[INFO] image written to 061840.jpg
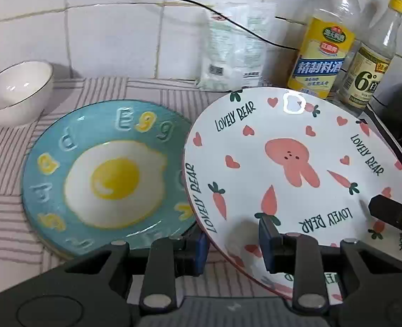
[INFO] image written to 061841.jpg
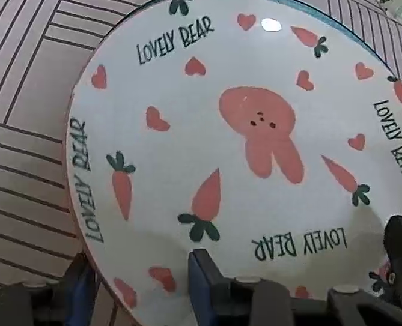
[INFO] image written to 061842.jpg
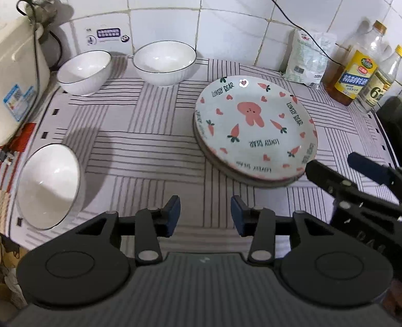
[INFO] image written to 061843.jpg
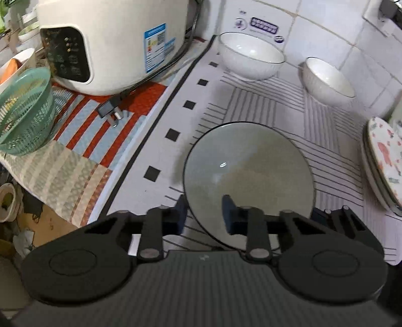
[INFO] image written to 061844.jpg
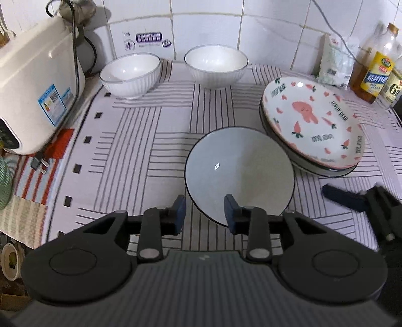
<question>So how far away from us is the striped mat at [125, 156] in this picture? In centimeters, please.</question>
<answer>26.8 centimeters</answer>
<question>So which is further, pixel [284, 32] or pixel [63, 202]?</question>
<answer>pixel [284, 32]</answer>
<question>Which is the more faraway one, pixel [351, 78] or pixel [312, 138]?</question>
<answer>pixel [351, 78]</answer>
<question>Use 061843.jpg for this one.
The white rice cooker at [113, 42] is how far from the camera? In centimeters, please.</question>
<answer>17.0 centimeters</answer>
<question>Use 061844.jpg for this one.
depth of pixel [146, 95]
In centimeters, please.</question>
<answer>34.2 centimeters</answer>
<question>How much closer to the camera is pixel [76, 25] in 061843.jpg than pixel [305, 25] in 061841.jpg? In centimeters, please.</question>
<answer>9.7 centimeters</answer>
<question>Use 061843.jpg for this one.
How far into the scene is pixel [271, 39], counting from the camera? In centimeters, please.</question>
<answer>34.0 centimeters</answer>
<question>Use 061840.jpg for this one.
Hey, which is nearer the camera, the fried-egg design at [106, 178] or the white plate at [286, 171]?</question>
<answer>the white plate</answer>
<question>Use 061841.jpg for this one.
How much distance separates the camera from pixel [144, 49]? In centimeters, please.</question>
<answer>20.2 centimeters</answer>
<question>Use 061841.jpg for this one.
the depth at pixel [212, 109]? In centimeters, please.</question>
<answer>21.7 centimeters</answer>
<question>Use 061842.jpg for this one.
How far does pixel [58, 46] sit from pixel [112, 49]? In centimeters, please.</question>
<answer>16.1 centimeters</answer>
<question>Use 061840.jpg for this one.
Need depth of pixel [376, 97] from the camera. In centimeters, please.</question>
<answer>51.3 centimeters</answer>
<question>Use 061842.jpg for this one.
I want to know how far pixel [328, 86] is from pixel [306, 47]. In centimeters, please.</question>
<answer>16.5 centimeters</answer>
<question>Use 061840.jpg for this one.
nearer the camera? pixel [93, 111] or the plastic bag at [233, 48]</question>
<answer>pixel [93, 111]</answer>
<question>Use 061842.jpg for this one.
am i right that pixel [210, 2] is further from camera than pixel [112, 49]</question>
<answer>no</answer>
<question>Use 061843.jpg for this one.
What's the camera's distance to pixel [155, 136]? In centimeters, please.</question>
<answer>22.6 centimeters</answer>
